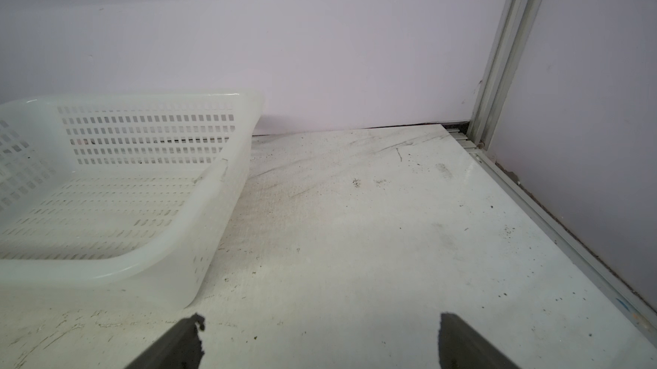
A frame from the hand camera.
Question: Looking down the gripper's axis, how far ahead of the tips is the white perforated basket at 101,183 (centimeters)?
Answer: 26

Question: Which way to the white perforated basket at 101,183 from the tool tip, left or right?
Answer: left

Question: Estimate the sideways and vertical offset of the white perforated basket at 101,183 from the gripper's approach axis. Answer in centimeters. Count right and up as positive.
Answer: (-31, -7)

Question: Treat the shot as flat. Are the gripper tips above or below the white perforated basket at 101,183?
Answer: below

